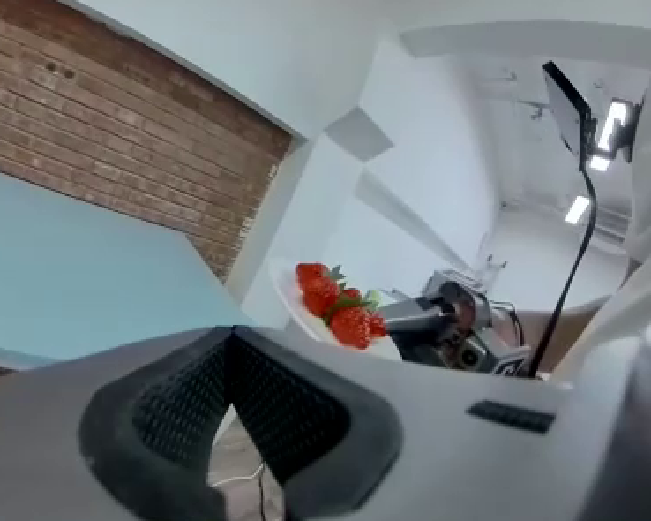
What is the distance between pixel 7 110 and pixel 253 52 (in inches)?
38.26

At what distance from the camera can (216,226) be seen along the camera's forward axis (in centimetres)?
120.8

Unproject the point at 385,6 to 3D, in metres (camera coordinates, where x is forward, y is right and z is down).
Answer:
(1.157, 0.465, -1.375)

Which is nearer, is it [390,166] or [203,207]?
[203,207]

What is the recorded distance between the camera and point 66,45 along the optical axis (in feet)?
1.358

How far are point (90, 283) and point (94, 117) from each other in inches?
26.35

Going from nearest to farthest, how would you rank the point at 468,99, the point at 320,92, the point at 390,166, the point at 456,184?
the point at 320,92 < the point at 390,166 < the point at 468,99 < the point at 456,184

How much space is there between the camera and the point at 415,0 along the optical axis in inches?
41.46

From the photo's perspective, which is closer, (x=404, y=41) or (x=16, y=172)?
(x=16, y=172)

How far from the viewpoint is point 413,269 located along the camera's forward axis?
3.061 meters

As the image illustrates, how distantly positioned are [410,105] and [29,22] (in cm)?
179.4

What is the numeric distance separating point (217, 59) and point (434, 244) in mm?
2967

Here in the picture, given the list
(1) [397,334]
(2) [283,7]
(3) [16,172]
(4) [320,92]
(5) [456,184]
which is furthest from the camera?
(5) [456,184]

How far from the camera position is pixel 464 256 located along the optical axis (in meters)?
4.204

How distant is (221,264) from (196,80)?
910 millimetres

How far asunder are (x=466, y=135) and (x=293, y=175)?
2.371m

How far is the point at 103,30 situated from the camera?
48.0cm

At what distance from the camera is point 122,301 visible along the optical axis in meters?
0.472

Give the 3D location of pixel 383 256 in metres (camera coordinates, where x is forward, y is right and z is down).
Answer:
(2.444, 0.505, -0.025)

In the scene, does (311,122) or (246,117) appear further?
(311,122)

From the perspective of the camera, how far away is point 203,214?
1.129 metres

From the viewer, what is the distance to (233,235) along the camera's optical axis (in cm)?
130.4

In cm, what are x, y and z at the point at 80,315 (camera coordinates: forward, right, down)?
(35.7, -42.7, 12.8)
